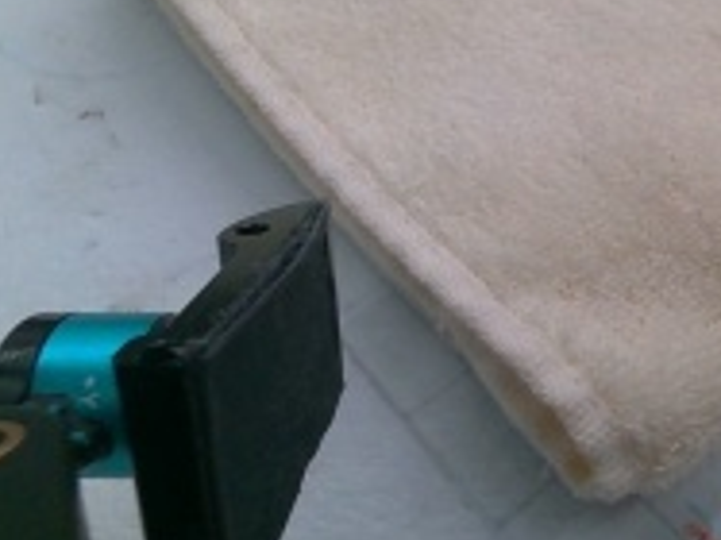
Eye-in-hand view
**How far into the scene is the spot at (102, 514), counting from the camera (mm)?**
Around 124 millimeters

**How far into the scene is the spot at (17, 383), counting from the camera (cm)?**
Around 8.4 centimeters

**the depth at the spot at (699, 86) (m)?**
Around 0.140 meters

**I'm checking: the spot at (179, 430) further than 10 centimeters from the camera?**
No

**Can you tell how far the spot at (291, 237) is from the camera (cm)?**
Around 9.5 centimeters

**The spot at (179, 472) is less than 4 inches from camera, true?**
Yes

